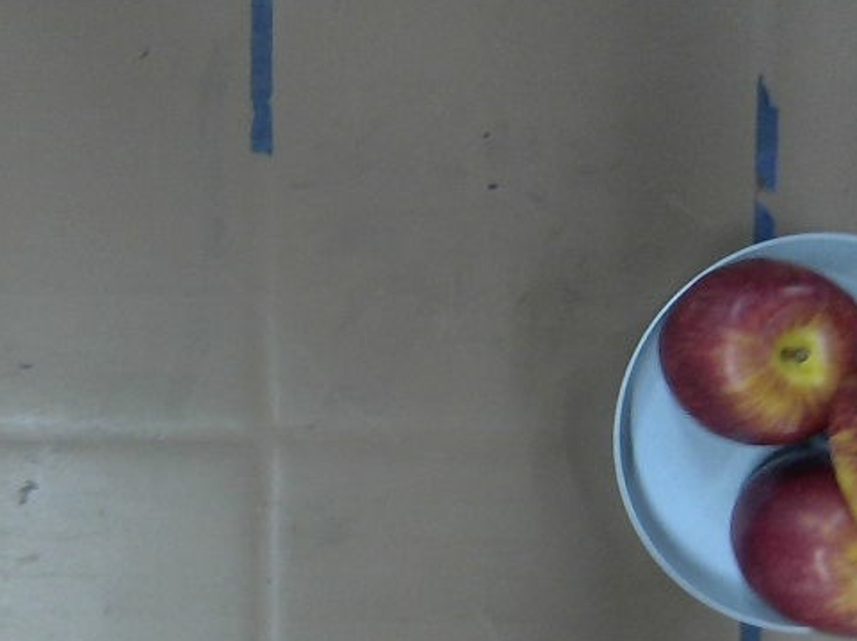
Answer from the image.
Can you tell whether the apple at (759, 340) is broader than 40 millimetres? yes
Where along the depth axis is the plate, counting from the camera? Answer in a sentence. Relative to the camera, the plate sits at a depth of 385 millimetres.
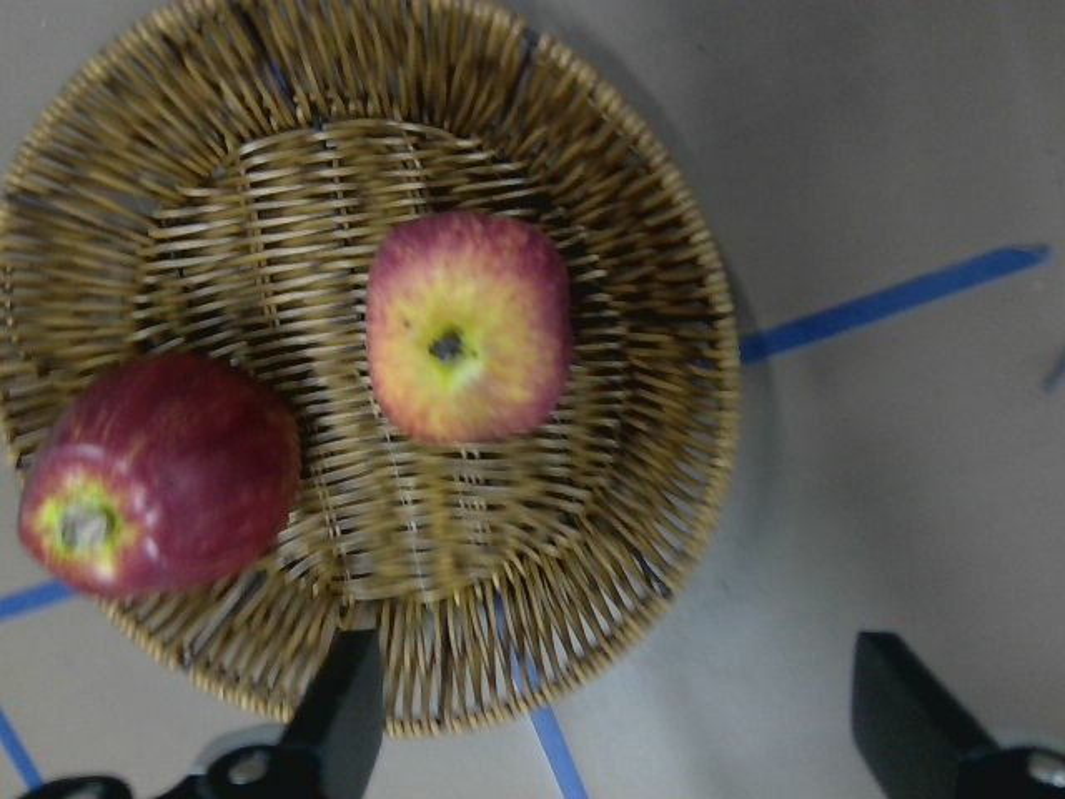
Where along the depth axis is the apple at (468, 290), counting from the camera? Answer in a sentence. Relative to the camera, the apple at (468, 290) sits at a depth of 223 millimetres.
